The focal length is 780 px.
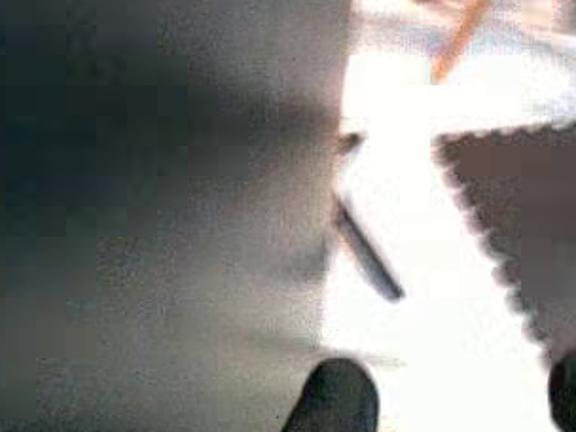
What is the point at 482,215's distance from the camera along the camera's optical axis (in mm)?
1118

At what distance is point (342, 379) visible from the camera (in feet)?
0.305

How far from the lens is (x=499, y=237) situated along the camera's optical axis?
108.9 centimetres

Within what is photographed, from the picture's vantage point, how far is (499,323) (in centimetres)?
98.6

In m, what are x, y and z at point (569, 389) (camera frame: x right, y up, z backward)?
(0.032, -0.020, -0.085)

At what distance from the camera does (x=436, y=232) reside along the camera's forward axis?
1.096m

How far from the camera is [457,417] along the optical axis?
88.6cm

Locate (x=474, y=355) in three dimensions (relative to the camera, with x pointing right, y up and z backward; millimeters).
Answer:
(235, -176, -948)

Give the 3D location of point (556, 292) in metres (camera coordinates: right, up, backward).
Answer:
(0.368, -0.105, -1.020)

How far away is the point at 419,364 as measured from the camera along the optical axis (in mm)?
936

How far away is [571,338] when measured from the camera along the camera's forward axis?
0.965 meters

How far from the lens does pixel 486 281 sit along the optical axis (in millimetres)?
1036
